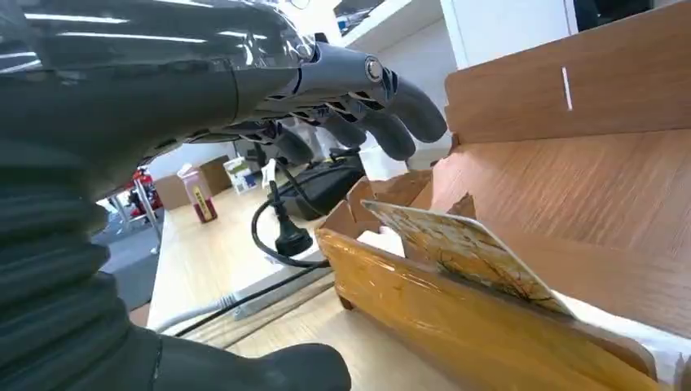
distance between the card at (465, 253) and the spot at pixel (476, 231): 2.1 centimeters
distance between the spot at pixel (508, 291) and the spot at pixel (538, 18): 39.0 centimeters
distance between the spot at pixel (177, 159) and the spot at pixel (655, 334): 146.1 centimeters
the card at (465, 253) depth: 10.2 centimeters
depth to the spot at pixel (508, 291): 11.0 centimeters
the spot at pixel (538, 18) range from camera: 38.4 centimeters
